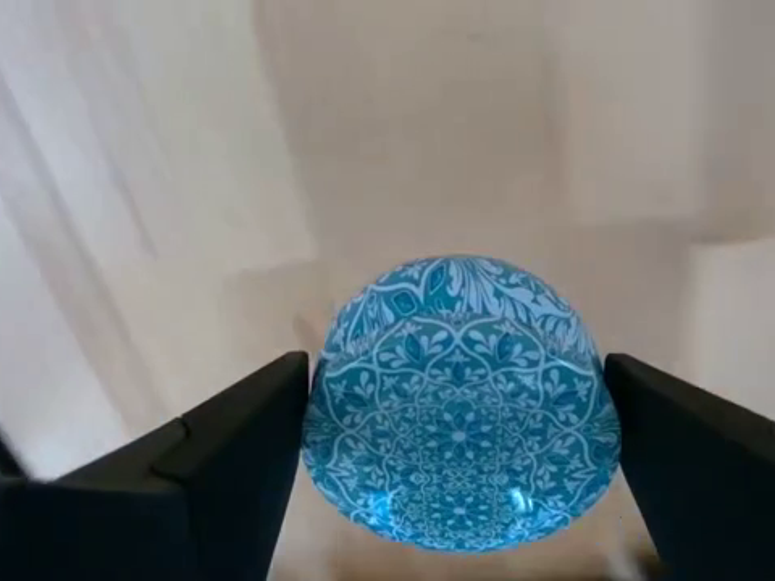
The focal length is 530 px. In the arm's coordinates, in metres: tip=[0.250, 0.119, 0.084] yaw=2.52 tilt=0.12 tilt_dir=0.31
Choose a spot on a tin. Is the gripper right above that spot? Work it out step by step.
Tin: at (459, 405)
Where the gripper would land: (463, 376)
Gap right in the image ≈ -0.001 m
Gap up in the image ≈ 0.005 m, ignoring height (the point only appears below the landing spot because of the viewpoint)
Image right, in the arm's axes = (cos(yaw), sin(yaw)) = (cos(2.52), sin(2.52)) = (-0.813, 0.582)
Image up, in the arm's axes = (-sin(yaw), cos(yaw)) = (-0.582, -0.813)
Move = gap right × image right + gap up × image up = -0.001 × (-0.813, 0.582) + 0.005 × (-0.582, -0.813) = (-0.002, -0.005) m
Goal = tip + move = (0.250, 0.119) + (-0.002, -0.005) = (0.248, 0.114) m
Length of the move = √((-0.002)² + (-0.005)²) = 0.005 m
Lined up (within 0.02 m)? 0.005 < 0.02, so yes
